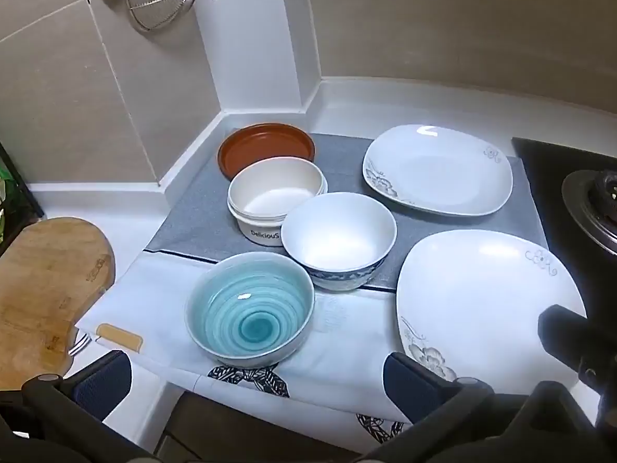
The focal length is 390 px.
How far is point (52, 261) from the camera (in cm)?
50.4
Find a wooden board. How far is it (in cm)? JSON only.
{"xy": [24, 312], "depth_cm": 44.5}
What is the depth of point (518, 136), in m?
0.55
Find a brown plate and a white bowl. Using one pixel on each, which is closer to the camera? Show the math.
Brown plate: pixel (266, 140), depth ≈ 60.8 cm
White bowl: pixel (269, 187), depth ≈ 50.2 cm
Compare the depths: 50.2 < 60.8
Closer: white bowl
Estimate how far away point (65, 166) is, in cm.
54.7
